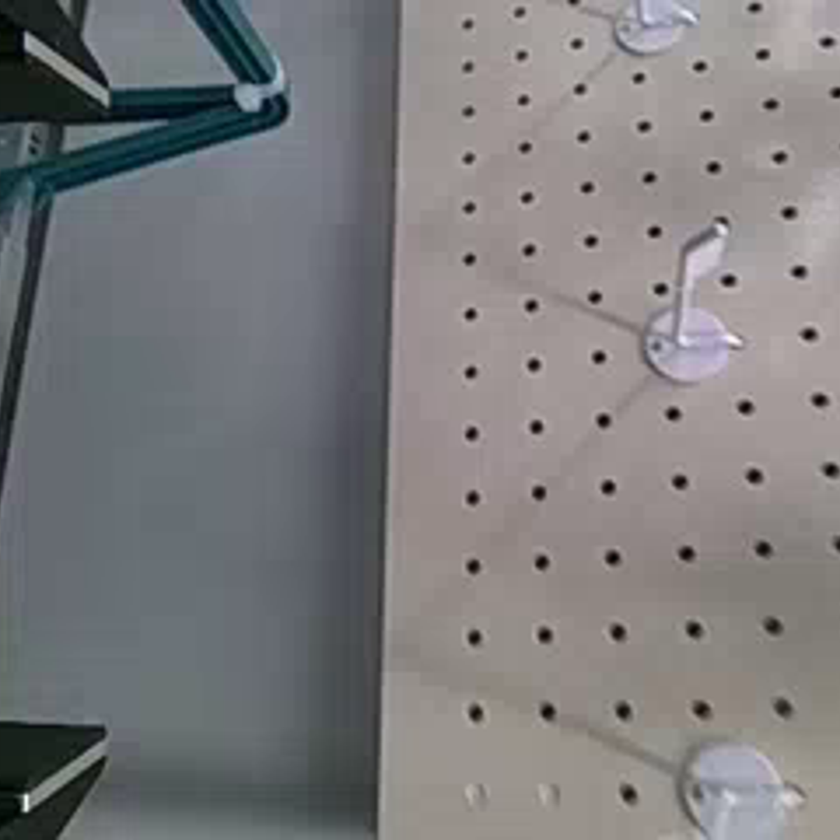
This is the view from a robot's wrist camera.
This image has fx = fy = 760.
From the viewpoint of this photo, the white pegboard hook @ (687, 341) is 32.0 centimeters away.
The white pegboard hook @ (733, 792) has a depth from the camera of 26.7 centimeters.
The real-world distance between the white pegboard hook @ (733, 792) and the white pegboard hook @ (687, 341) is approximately 17.5 centimeters.
